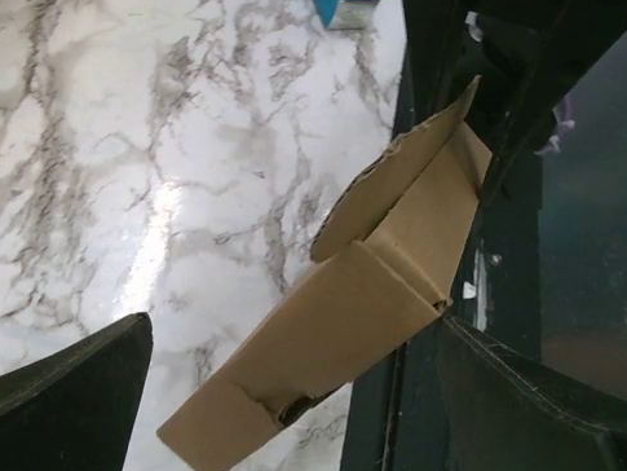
Relative to the camera, point [138, 31] sits at a depth of 456 mm.
Point [587, 140] sits 558 mm from the camera.
From where the picture was taken, point [583, 130] is about 563 mm away.
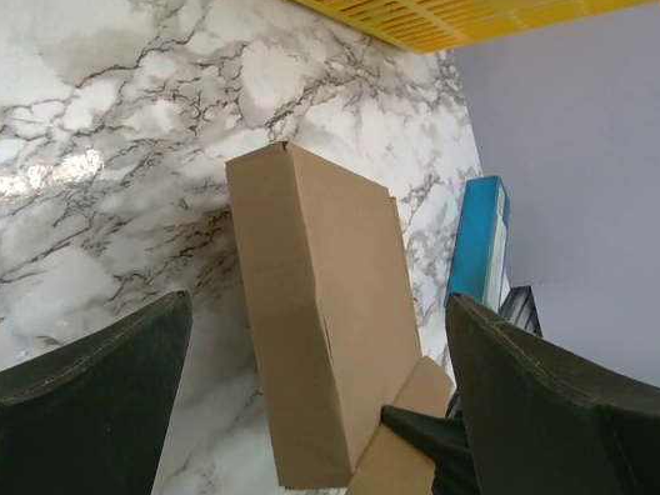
Relative to the camera, point [349, 25] sits at a depth of 414 mm.
Point [106, 136] sits 223 mm from the camera.
From where the picture was taken, point [330, 189] is about 233 mm away.
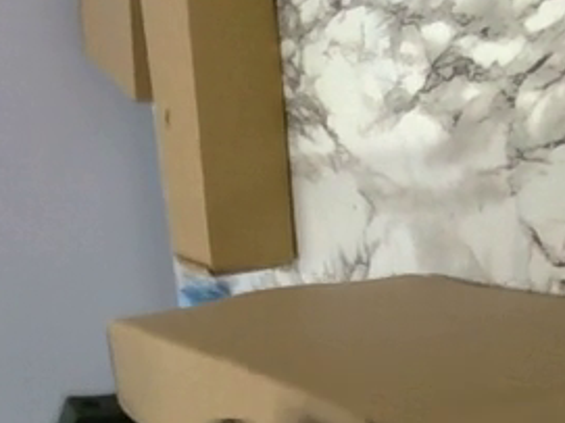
Relative to the camera, point [84, 326] sits at a depth of 782 mm.
Point [509, 336] sits 200 mm from the camera.
From where the picture was taken, point [26, 78] is about 761 mm away.
